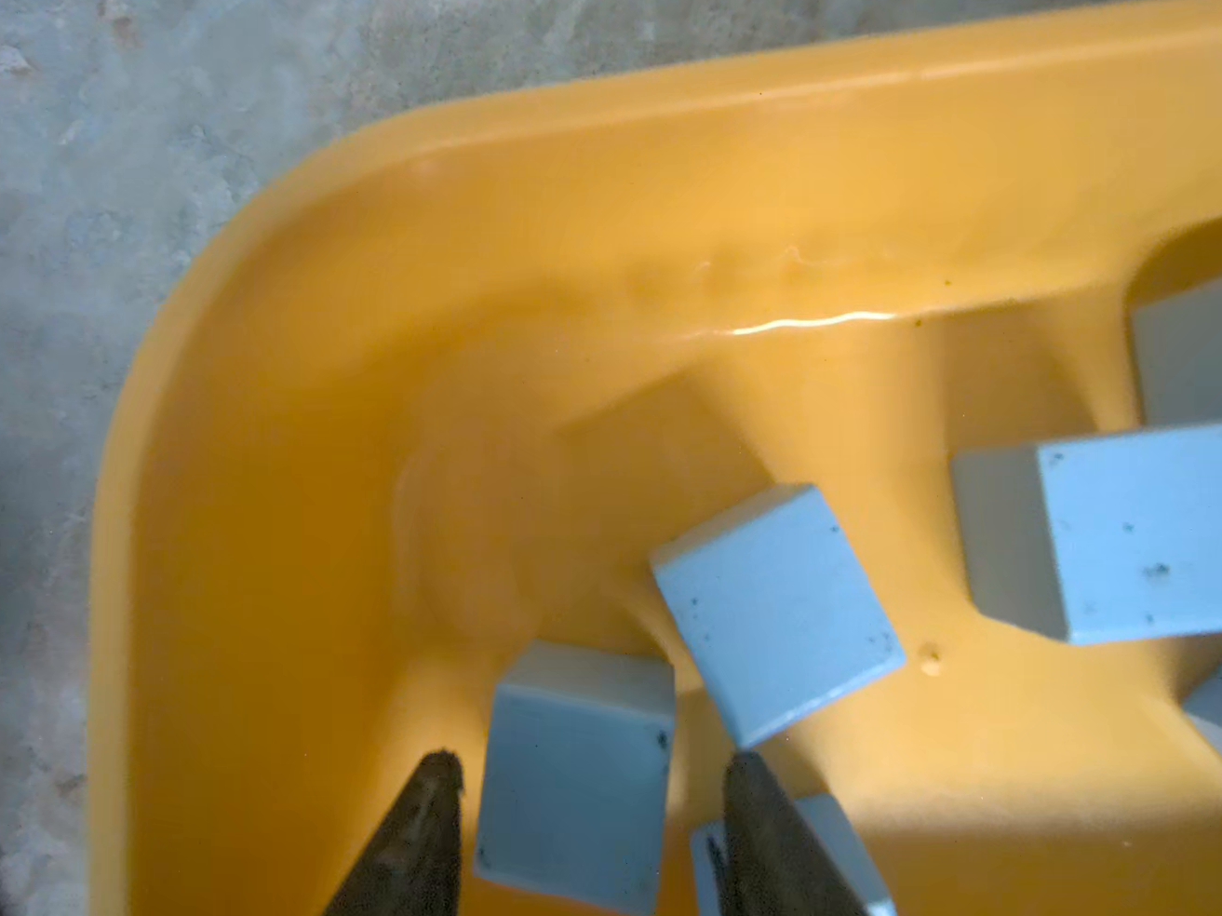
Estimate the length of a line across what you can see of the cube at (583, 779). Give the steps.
Actual size ≈ 3.0 cm
Endpoints: (486, 768), (667, 789)
Size in pixels = √((667 - 486)² + (789 - 768)²) = 182 px
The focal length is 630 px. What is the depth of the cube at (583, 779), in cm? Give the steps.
Distance from the camera = focal length × actual size / size in pixels = 630 × 3.0 / 182 = 10.4 cm
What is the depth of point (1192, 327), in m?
0.110
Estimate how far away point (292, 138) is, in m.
0.153
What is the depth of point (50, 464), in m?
0.152
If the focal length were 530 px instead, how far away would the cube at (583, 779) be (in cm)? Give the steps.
Distance from the camera = focal length × actual size / size in pixels = 530 × 3.0 / 182 = 8.7 cm
